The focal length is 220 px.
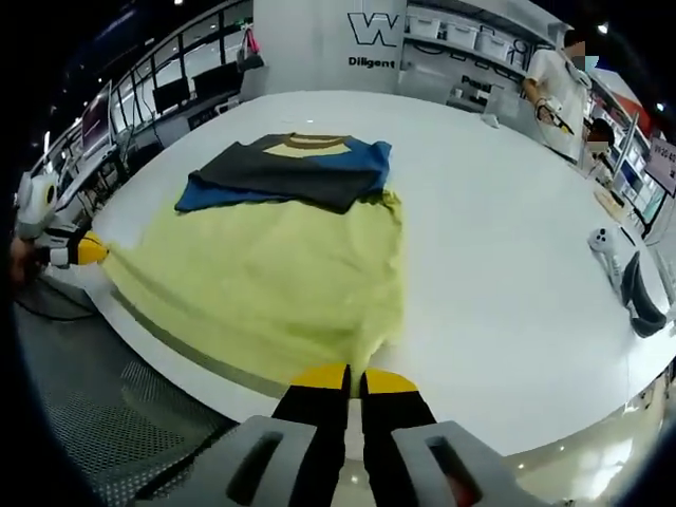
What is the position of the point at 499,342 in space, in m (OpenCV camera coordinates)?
(0.129, 0.068, 0.156)

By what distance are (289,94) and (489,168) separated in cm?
97.7

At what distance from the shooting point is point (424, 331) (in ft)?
0.543

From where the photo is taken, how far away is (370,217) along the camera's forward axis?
240 millimetres

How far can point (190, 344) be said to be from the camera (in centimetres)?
14.3

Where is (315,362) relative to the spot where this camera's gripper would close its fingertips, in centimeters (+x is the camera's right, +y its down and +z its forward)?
(-3.5, 1.0, 0.9)

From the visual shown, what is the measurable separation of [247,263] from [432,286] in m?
0.173

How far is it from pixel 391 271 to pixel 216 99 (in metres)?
2.642

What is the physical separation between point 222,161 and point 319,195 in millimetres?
227

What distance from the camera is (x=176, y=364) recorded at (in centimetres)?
13.3

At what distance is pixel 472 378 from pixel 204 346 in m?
0.215

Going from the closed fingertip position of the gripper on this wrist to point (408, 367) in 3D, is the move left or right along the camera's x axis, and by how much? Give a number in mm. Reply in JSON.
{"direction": "right", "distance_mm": 30}

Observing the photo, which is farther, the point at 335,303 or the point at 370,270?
the point at 370,270

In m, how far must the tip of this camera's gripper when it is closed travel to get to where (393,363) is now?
0.033

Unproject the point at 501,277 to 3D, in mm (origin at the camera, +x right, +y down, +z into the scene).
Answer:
(159, 13, 199)

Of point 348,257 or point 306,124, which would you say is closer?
point 348,257

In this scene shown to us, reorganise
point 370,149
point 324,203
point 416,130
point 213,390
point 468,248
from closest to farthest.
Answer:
point 213,390 → point 468,248 → point 324,203 → point 370,149 → point 416,130

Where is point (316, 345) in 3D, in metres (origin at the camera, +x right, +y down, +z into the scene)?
(-0.024, 0.056, 0.146)

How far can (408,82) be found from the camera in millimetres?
1394

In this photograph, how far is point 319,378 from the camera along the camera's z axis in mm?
90

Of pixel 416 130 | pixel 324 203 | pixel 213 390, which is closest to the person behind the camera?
pixel 213 390

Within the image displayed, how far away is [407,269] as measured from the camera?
20.1 centimetres

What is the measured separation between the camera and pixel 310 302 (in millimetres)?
175

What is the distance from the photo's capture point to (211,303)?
0.167 metres

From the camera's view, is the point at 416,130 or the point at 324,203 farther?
the point at 416,130

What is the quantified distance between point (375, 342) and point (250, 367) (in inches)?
3.60

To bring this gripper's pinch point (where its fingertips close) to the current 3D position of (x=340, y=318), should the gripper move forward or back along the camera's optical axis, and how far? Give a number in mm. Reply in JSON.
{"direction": "forward", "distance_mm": 38}
